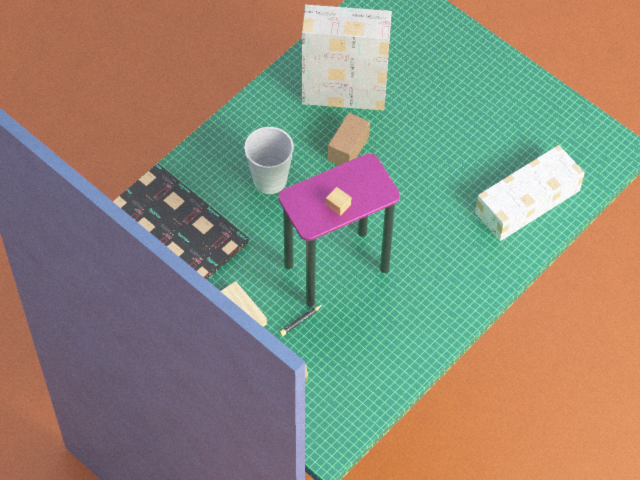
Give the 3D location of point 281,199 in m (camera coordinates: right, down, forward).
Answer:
(-0.065, -0.068, 2.861)

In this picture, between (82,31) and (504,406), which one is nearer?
(504,406)

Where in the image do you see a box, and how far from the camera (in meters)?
(345, 56), 3.115 meters

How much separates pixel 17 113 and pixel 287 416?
1.913 m

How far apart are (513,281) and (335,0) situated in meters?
1.481

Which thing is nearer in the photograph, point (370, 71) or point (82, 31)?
point (370, 71)

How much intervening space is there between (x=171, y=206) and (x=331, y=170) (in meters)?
0.373

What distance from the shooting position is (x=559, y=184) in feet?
10.165

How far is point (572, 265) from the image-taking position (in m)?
3.961

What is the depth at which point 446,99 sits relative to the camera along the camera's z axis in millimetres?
3268

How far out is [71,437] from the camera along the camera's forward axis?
3.605m

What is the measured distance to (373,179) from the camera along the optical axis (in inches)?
113.49

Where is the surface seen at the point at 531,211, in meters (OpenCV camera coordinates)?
(0.384, -0.052, 3.095)

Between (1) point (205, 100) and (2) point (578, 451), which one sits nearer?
(2) point (578, 451)

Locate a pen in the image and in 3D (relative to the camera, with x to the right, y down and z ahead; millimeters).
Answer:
(299, 321), at (-36, 144, 3014)

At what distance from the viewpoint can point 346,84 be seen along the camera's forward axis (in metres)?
3.190

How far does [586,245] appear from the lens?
13.087 ft

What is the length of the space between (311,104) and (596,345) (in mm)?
1010

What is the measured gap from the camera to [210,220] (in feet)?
10.179
